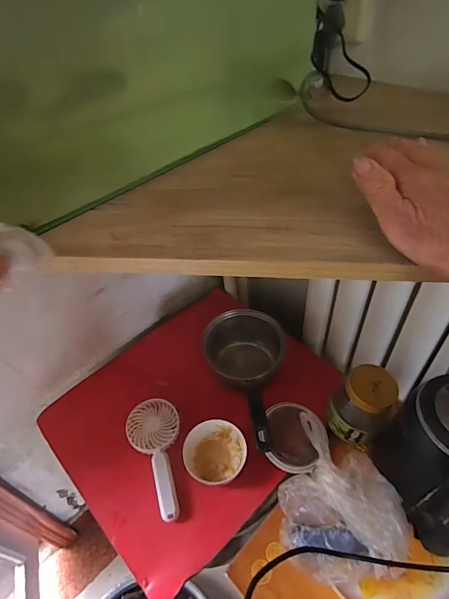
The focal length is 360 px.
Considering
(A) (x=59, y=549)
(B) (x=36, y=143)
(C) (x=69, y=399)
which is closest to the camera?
(B) (x=36, y=143)

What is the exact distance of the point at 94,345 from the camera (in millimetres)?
851

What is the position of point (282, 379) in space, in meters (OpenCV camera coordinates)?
(0.133, 0.183, 0.831)

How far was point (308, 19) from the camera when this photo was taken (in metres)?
0.454

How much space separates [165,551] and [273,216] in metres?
0.583

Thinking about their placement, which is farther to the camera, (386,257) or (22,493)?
(22,493)

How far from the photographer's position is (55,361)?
802mm

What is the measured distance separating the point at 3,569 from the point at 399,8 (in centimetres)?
163.2

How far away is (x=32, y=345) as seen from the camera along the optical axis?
2.447 ft

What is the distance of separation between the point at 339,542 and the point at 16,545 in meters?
0.909

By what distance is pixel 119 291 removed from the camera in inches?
32.45

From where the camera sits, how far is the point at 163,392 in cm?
78.4

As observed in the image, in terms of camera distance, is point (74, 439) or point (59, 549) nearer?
point (74, 439)

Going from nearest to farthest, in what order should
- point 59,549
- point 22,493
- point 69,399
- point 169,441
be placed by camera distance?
1. point 169,441
2. point 69,399
3. point 22,493
4. point 59,549

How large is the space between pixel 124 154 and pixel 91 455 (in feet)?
1.819

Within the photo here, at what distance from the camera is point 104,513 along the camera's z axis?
2.113 feet

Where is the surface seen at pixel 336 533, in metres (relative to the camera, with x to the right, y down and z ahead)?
(0.168, 0.351, 0.544)

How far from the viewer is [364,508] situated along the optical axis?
1.684 ft

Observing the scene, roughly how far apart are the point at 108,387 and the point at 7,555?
608mm

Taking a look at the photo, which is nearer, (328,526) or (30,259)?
(30,259)

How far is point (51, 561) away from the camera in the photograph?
1122 millimetres

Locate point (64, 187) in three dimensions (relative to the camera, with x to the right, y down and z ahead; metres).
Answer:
(-0.187, -0.131, 0.425)

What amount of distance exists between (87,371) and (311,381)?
52.3cm
